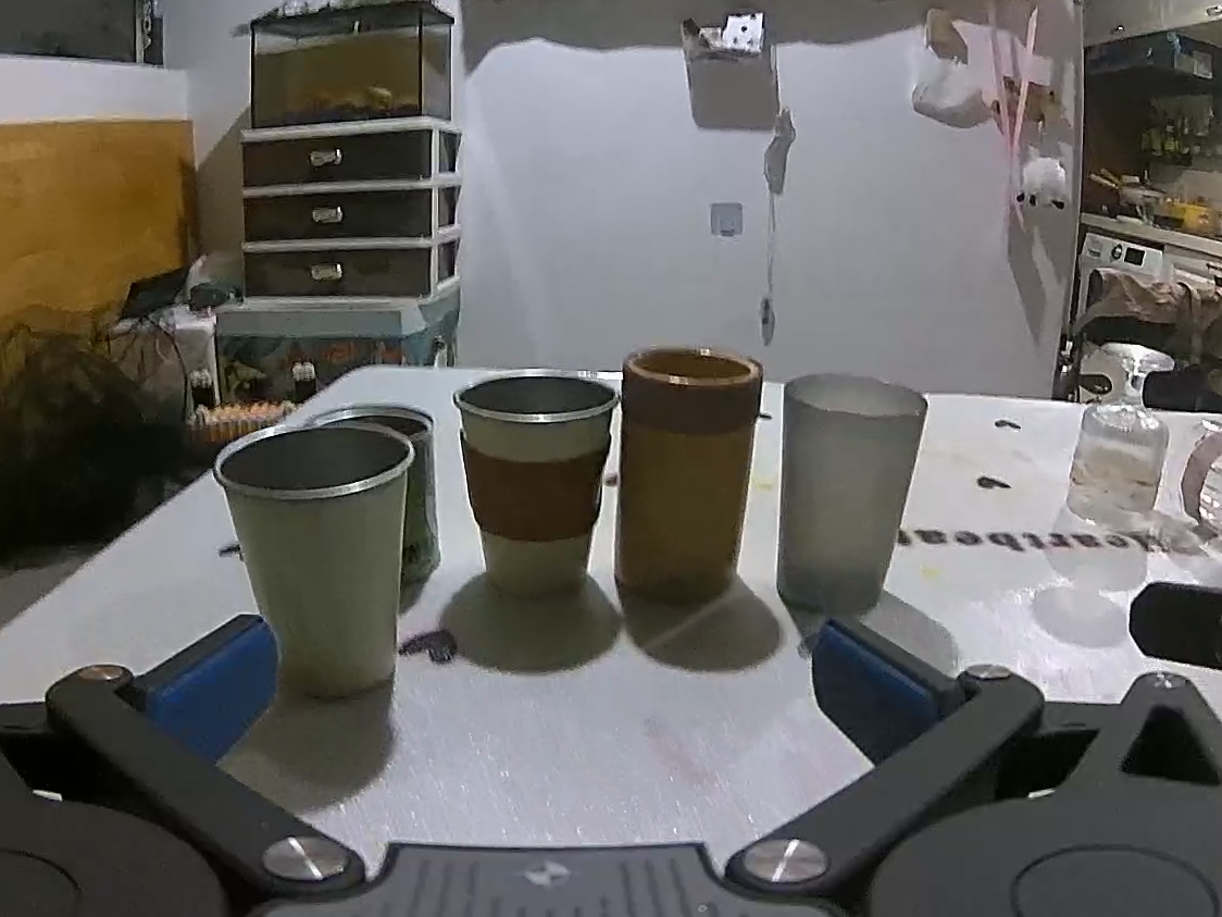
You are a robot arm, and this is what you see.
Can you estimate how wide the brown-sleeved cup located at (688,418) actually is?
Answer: The brown-sleeved cup located at (688,418) has a width of 0.064 meters.
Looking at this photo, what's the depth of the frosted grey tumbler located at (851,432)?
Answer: The range from the camera to the frosted grey tumbler located at (851,432) is 0.363 meters.
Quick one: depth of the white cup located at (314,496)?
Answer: The scene depth at the white cup located at (314,496) is 0.294 meters.
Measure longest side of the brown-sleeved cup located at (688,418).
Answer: In the real world, the longest dimension of the brown-sleeved cup located at (688,418) is about 0.134 meters.
